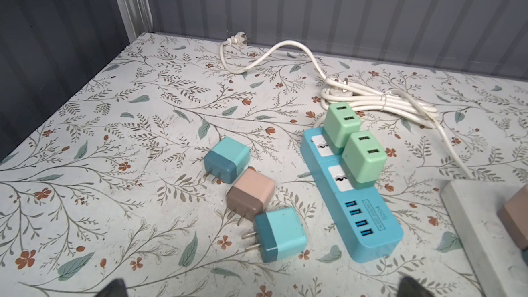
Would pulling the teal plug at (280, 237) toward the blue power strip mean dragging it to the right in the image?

Yes.

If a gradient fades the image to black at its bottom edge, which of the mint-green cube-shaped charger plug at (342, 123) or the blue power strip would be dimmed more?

The blue power strip.

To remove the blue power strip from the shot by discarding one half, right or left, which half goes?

Right.

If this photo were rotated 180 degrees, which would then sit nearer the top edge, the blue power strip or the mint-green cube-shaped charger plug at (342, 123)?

The blue power strip.

